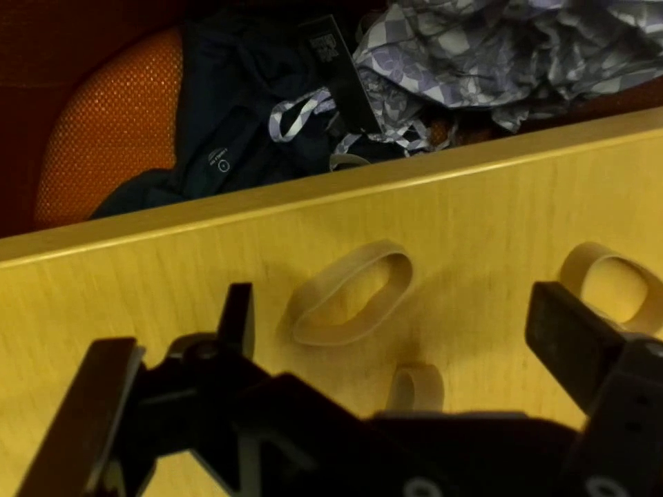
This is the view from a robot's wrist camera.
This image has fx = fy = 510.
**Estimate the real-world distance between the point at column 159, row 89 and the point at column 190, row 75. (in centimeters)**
Roughly 4.9 centimeters in a straight line.

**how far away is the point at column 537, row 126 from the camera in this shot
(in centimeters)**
I'd say 39.5 centimeters.

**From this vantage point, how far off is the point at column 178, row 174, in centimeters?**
43.5 centimeters, roughly.

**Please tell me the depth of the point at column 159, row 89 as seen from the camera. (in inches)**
Roughly 17.2 inches.

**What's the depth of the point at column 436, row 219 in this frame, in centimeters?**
Roughly 19.5 centimeters from the viewpoint.

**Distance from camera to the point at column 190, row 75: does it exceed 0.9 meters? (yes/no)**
No.

